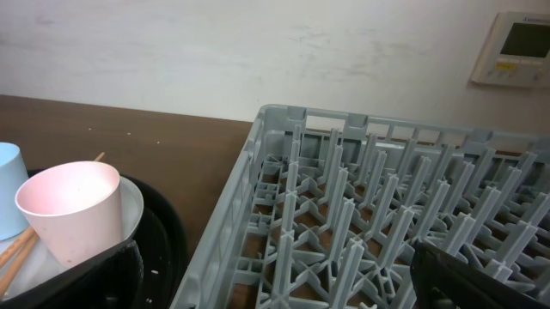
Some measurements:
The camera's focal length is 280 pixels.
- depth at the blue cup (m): 0.277
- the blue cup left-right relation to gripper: left
